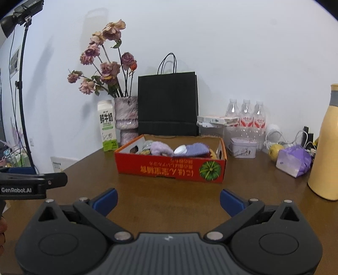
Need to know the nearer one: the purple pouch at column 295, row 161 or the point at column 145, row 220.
the point at column 145, row 220
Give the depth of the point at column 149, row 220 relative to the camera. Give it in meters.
around 0.29 meters
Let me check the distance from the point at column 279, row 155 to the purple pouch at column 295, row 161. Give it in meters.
around 0.07 meters
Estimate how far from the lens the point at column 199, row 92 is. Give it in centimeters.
around 66 centimeters
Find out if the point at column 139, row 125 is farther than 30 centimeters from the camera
yes
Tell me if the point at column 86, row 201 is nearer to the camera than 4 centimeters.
no
